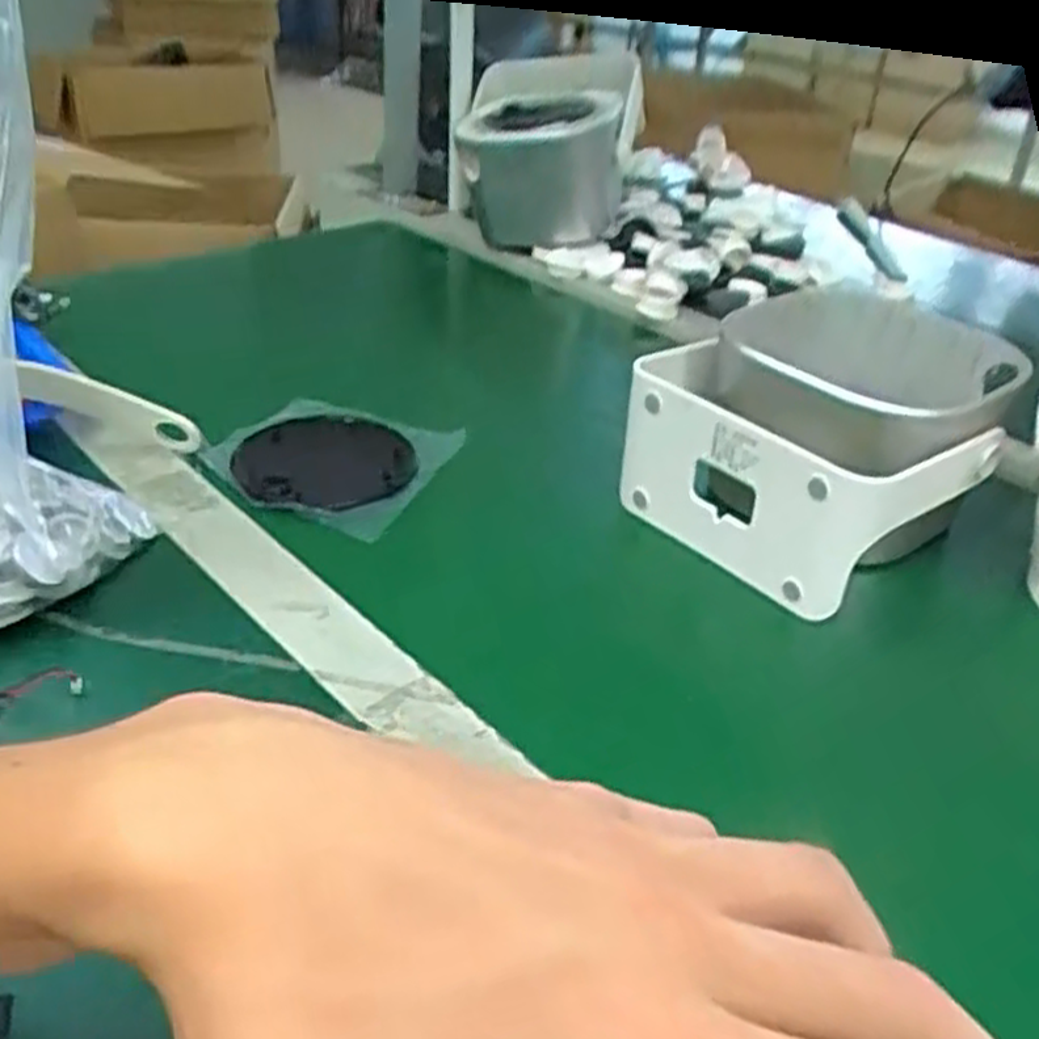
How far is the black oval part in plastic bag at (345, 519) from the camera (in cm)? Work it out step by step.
Opposite edges: (205, 446), (423, 489)
True size ~ 13.2 cm
Apparent size = sqrt((423 - 205)**2 + (489 - 446)**2) = 222 px
Focal length ~ 980 px
Distance from the camera = focal length * true size / apparent size = 980 * 13.2 / 222 = 58.3 cm
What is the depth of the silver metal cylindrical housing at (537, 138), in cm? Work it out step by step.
Opposite edges: (548, 57), (548, 247)
True size ~ 17.5 cm
Apparent size = 247 - 57 = 190 px
Distance from the camera = focal length * true size / apparent size = 980 * 17.5 / 190 = 90.3 cm
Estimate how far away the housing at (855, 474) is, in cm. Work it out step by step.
Opposite edges: (623, 452), (1038, 452)
True size ~ 23.3 cm
Apparent size = 1038 - 623 = 415 px
Distance from the camera = focal length * true size / apparent size = 980 * 23.3 / 415 = 55.0 cm
